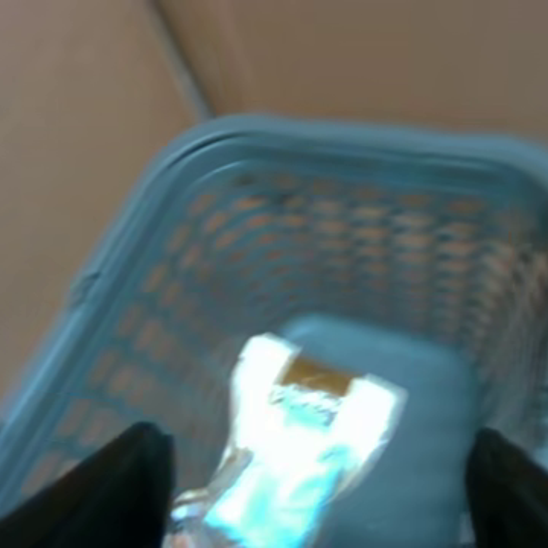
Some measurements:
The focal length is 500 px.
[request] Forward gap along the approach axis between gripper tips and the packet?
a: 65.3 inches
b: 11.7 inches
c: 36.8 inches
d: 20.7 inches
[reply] b
